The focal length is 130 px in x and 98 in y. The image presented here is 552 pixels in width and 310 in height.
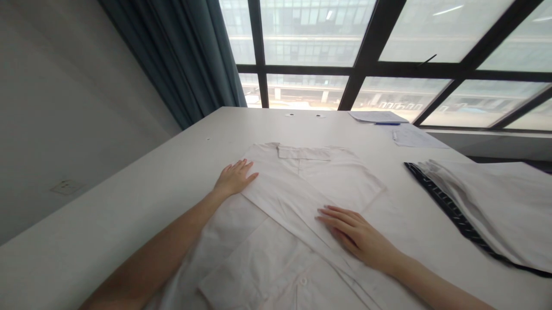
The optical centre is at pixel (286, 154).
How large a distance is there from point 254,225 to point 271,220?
0.040m

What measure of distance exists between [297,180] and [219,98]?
118.9 centimetres

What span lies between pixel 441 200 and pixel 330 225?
1.035 feet

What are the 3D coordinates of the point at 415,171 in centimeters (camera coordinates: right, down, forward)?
(41.9, 7.2, 43.7)

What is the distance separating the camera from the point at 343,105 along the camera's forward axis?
1293 mm

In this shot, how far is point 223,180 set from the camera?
35.7 centimetres

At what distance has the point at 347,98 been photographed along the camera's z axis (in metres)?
1.238

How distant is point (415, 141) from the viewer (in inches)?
24.33

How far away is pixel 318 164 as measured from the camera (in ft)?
1.521

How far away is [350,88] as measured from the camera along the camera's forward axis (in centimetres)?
116.5

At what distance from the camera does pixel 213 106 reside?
1.194 m

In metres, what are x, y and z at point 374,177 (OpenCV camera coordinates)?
(0.271, 0.092, 0.419)

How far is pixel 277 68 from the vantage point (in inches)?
44.74

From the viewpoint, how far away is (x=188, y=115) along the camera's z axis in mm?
1210

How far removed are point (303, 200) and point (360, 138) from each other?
497mm

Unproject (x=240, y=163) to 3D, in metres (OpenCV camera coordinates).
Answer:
(-0.154, 0.037, 0.443)

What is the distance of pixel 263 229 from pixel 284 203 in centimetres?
8.3
